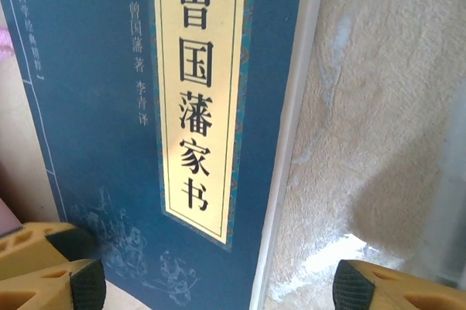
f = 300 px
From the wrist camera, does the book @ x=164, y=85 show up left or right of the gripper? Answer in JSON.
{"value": "left"}

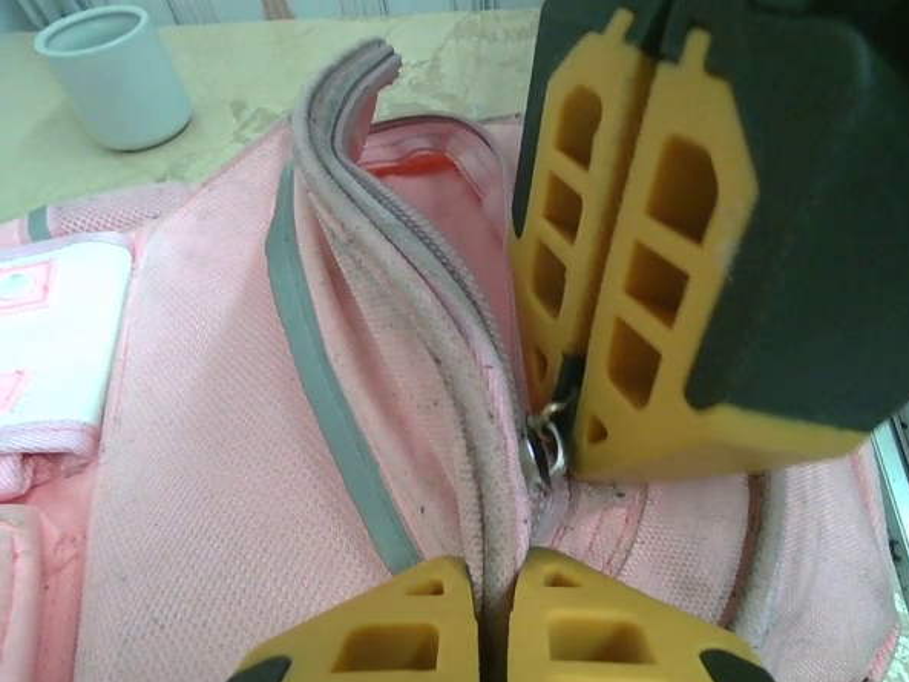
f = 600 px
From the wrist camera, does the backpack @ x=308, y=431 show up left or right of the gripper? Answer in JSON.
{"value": "left"}

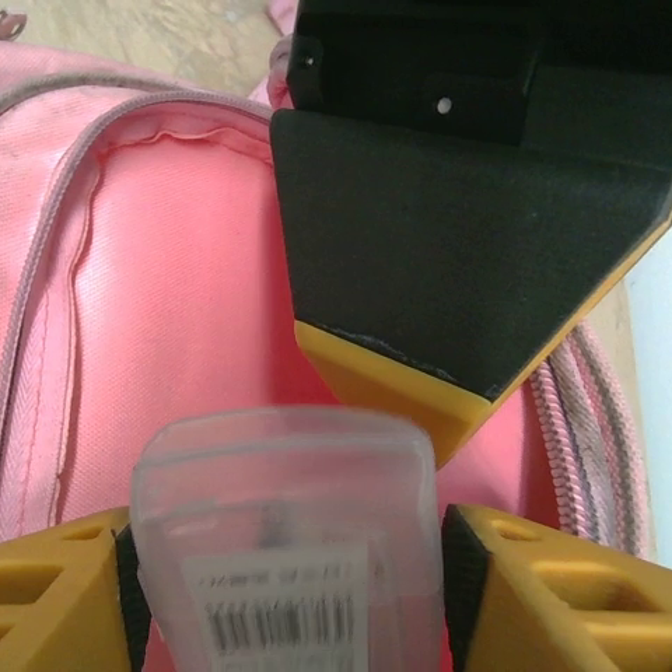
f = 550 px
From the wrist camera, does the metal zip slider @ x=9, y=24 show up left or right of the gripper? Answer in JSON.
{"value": "left"}

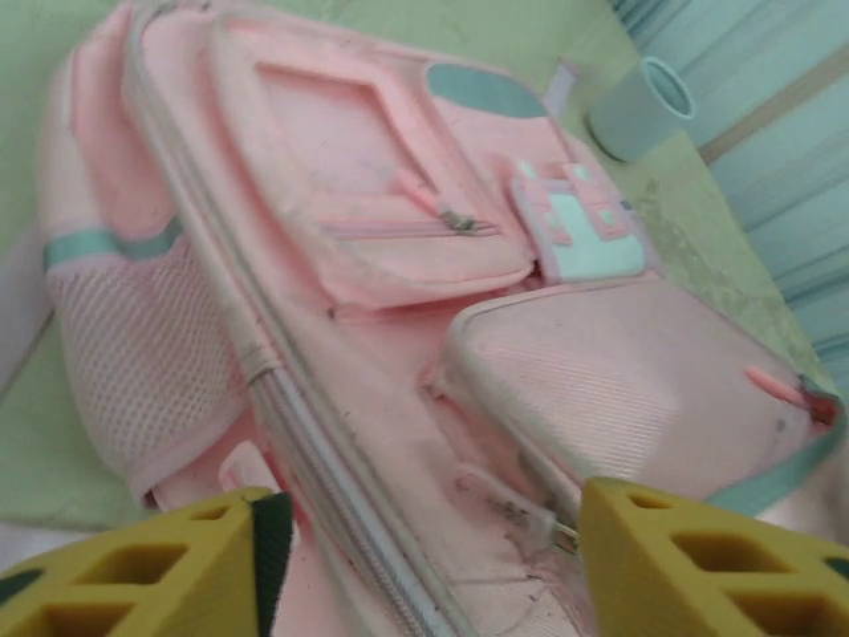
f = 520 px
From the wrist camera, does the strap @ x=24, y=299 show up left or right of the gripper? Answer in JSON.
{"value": "left"}

